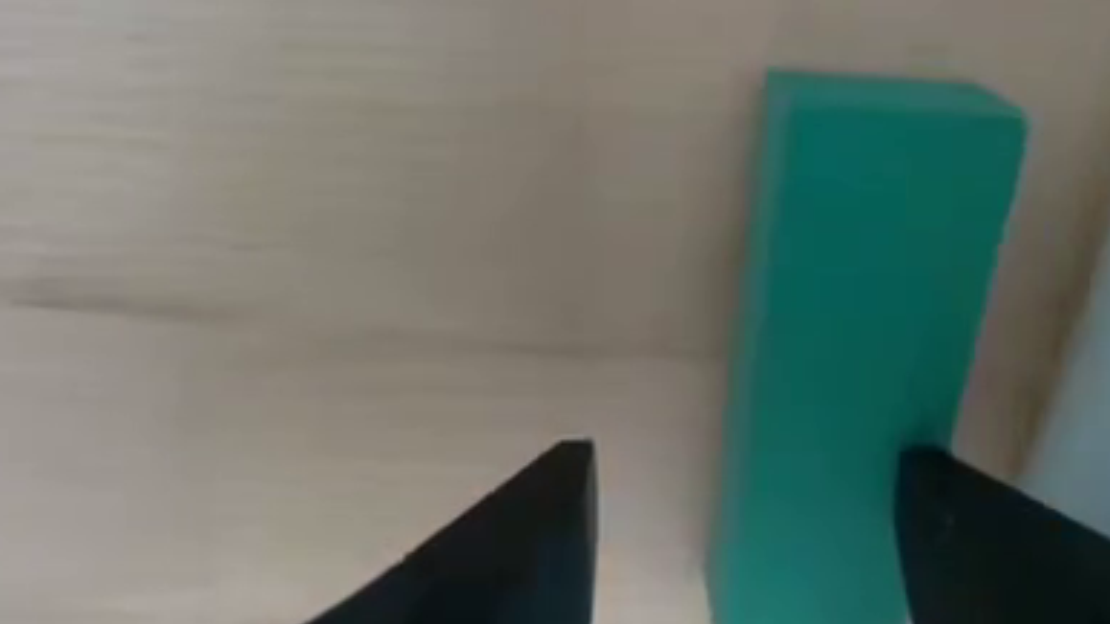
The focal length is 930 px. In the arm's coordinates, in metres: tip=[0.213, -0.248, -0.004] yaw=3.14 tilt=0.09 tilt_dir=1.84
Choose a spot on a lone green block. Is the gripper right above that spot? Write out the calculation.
Lone green block: at (861, 352)
Going straight down, the gripper lands at: (765, 476)
Gap right in the image ≈ 0.010 m
Gap up in the image ≈ 0.016 m
Image right, in the arm's axes = (cos(yaw), sin(yaw)) = (cos(3.14), sin(3.14)) = (-1.000, 0.002)
Image up, in the arm's axes = (-sin(yaw), cos(yaw)) = (-0.002, -1.000)
Move = gap right · image right + gap up · image up = 0.010 · (-1.000, 0.002) + 0.016 · (-0.002, -1.000) = (-0.010, -0.016) m
Goal = tip + move = (0.213, -0.248) + (-0.010, -0.016) = (0.203, -0.264) m
Length of the move = √((-0.010)² + (-0.016)²) = 0.019 m
Lined up (within 0.02 m)? 0.019 < 0.02, so yes
